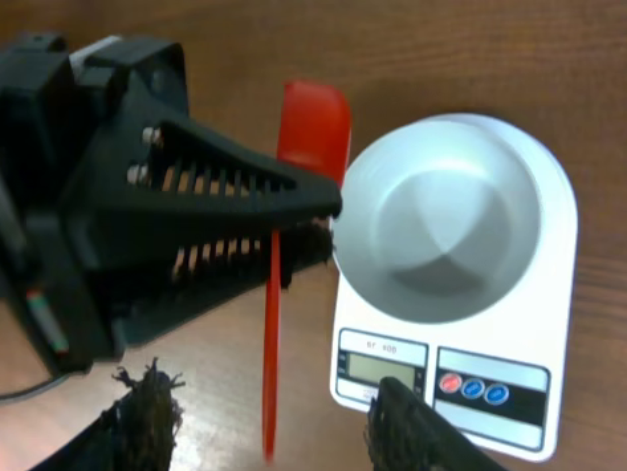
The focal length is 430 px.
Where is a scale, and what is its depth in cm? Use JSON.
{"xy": [456, 226], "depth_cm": 28.4}
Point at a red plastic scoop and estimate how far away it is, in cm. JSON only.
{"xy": [314, 134], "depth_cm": 15.8}
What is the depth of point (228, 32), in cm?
46.2
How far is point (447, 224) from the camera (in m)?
0.287
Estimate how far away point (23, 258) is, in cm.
11.3
